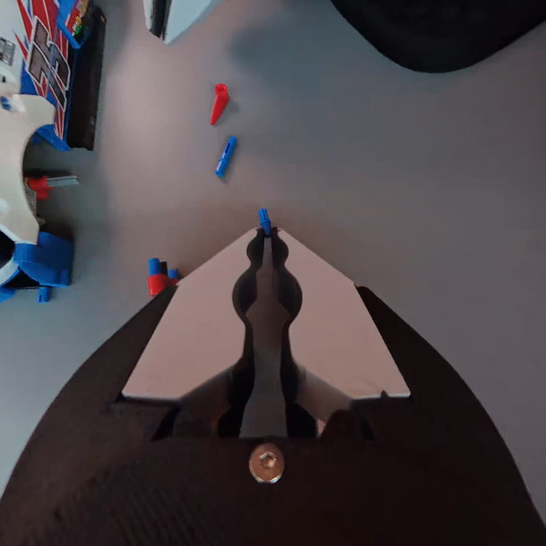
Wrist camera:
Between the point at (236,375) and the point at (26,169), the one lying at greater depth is the point at (26,169).
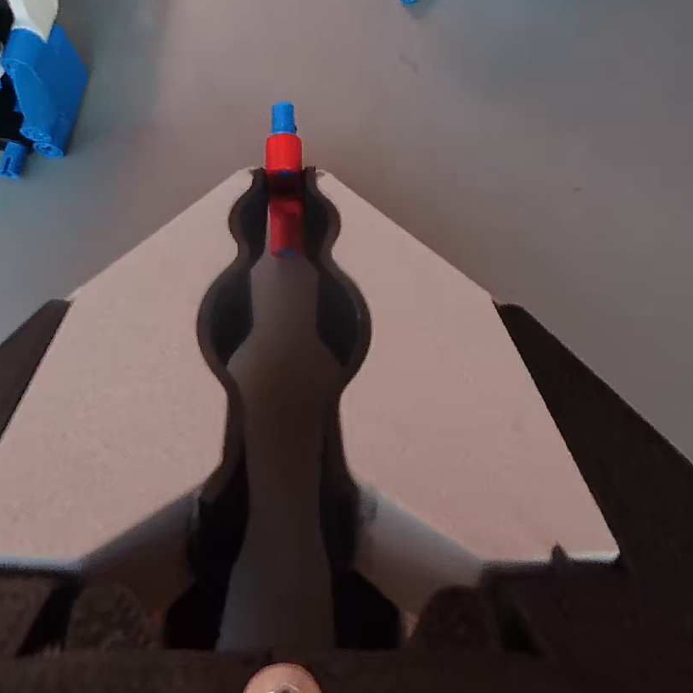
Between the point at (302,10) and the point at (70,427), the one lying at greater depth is the point at (302,10).
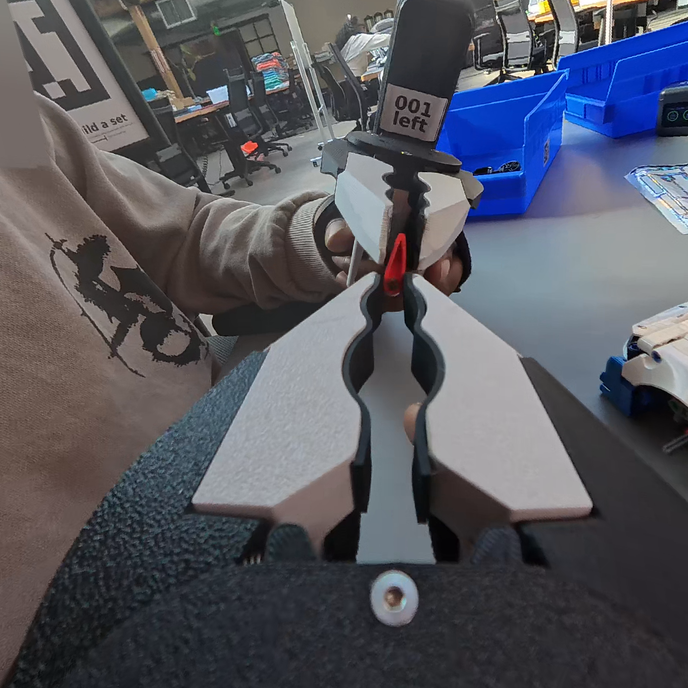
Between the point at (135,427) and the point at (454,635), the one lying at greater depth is the point at (135,427).
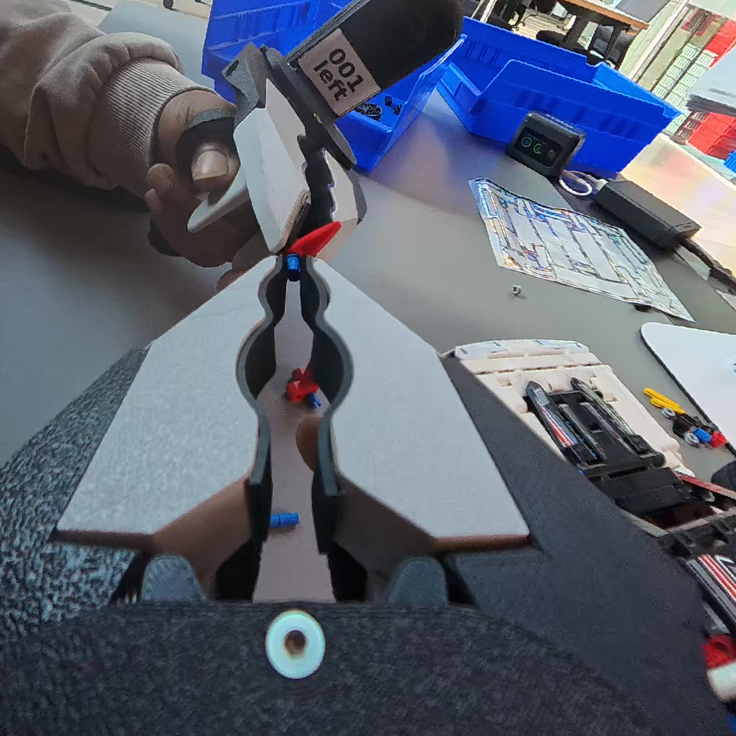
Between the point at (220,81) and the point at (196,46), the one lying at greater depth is the point at (196,46).
